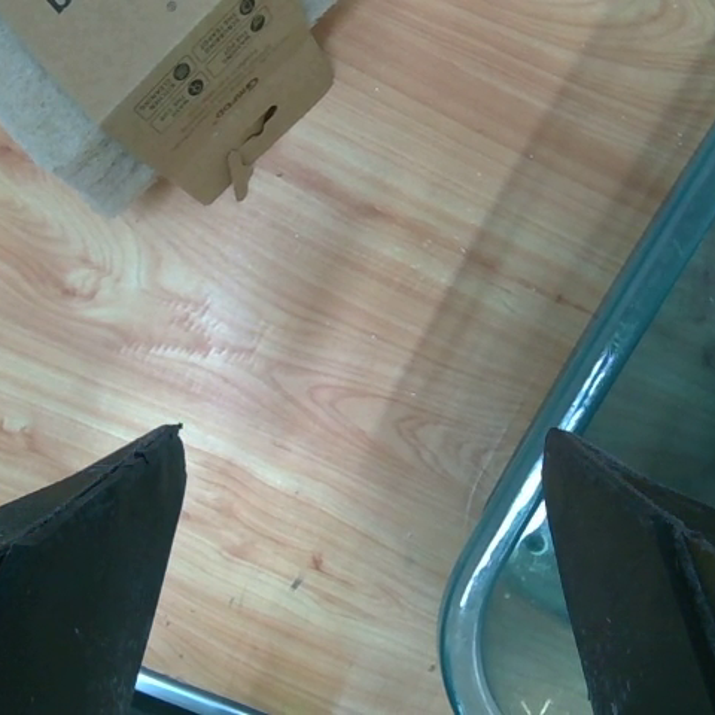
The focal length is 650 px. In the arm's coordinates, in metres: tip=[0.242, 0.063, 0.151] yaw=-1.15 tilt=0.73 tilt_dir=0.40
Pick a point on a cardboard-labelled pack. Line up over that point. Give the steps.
Cardboard-labelled pack: pixel (195, 75)
Where the gripper would land: (357, 352)
Offset right in the picture ≈ -0.054 m
Offset up in the picture ≈ 0.099 m
Picture right, in the arm's axes = (cos(yaw), sin(yaw)) = (cos(-1.15), sin(-1.15)) = (0.408, -0.913)
Picture up, in the arm's axes = (-sin(yaw), cos(yaw)) = (0.913, 0.408)
Move = offset right × picture right + offset up × picture up = -0.054 × (0.408, -0.913) + 0.099 × (0.913, 0.408) = (0.068, 0.090) m
New position = tip + move = (0.242, 0.063) + (0.068, 0.090) = (0.310, 0.153) m
Length of the move = √(0.068² + 0.090²) = 0.113 m
Lined up to begin with (within 0.02 m)? 0.113 ≥ 0.02, so no
